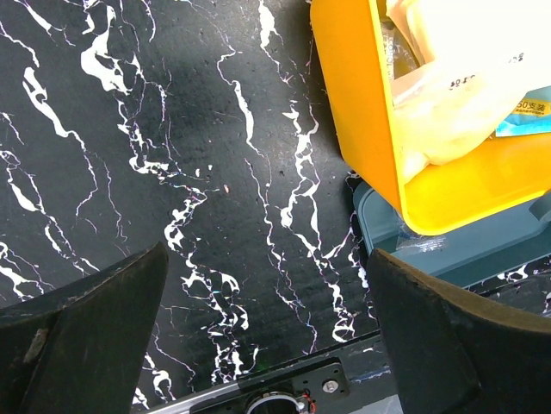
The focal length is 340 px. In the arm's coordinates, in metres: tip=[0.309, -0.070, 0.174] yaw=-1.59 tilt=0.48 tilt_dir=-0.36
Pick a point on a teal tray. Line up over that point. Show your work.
Teal tray: pixel (492, 246)
Spot straight below the gripper: (237, 157)
Offset right in the image ≈ 0.279 m
Offset up in the image ≈ -0.111 m
Image right, in the arm's axes = (cos(yaw), sin(yaw)) = (cos(-1.59), sin(-1.59)) = (-0.019, -1.000)
Image up, in the arm's axes = (-sin(yaw), cos(yaw)) = (1.000, -0.019)
Move = offset right * image right + offset up * image up = 0.279 * (-0.019, -1.000) + (-0.111) * (1.000, -0.019) = (-0.116, -0.277) m
Target = tip + move = (0.309, -0.070) + (-0.116, -0.277) = (0.193, -0.347) m
Distance to move = sqrt((-0.116)^2 + (-0.277)^2) = 0.300 m
Lined up before moving (within 0.02 m)? 0.300 >= 0.02, so no
